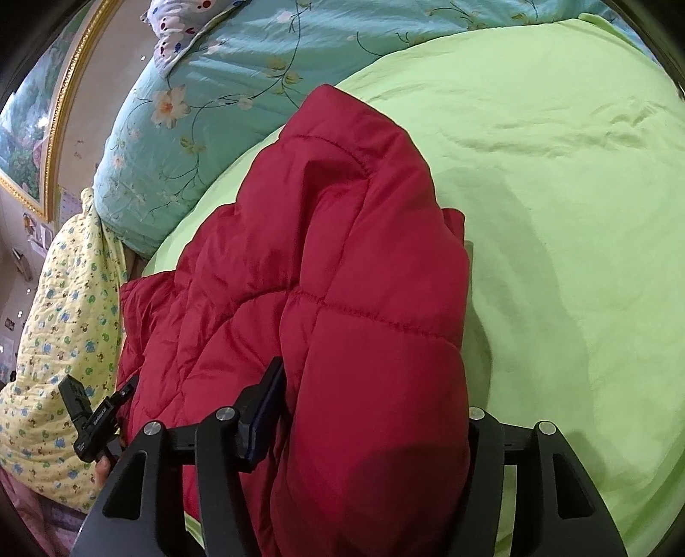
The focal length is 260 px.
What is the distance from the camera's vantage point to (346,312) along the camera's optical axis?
9.0 centimetres

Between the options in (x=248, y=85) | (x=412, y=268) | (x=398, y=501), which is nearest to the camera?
(x=398, y=501)

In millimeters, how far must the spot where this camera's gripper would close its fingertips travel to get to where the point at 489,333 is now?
86

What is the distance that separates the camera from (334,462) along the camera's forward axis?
6.5cm

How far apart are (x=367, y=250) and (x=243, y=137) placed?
539 mm

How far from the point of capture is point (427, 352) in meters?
0.076

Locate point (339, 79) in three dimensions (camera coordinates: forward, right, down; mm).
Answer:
(372, -15, -396)

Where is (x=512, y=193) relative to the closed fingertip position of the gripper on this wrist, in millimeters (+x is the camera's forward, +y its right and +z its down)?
(30, 122, -110)

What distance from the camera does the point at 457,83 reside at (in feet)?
0.758

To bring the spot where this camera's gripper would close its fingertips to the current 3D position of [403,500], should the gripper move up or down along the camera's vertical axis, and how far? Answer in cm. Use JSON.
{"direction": "down", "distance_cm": 1.9}

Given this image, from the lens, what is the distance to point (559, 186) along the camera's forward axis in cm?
13.4

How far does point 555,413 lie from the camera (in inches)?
3.88

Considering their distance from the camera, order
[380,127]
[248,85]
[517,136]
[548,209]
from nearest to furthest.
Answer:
1. [380,127]
2. [548,209]
3. [517,136]
4. [248,85]

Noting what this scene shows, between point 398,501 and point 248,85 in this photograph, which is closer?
point 398,501

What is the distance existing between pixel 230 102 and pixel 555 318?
1.958 ft

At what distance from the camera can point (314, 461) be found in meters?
0.069

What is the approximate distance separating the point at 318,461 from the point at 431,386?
4.1cm

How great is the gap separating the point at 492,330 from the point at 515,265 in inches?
1.79

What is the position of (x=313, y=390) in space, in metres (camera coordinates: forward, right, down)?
(0.082, -0.011, 0.032)

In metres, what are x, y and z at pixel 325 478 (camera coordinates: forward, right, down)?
(0.064, -0.007, 0.055)

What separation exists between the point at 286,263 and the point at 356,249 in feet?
0.141

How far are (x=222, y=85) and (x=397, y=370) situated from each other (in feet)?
1.868

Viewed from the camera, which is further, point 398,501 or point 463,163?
point 463,163

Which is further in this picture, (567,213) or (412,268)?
(567,213)

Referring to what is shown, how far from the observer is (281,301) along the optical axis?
4.98 inches

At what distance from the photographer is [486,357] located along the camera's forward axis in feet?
0.446

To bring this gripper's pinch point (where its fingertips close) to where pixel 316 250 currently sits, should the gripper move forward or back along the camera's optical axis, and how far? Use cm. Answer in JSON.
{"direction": "back", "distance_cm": 2.0}
